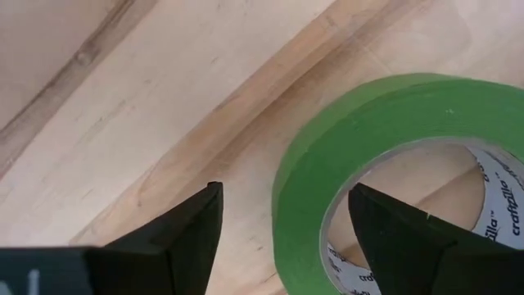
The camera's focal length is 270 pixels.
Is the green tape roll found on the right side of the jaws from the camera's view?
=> Yes.
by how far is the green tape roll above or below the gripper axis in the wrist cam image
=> 4 centimetres up relative to the gripper axis.
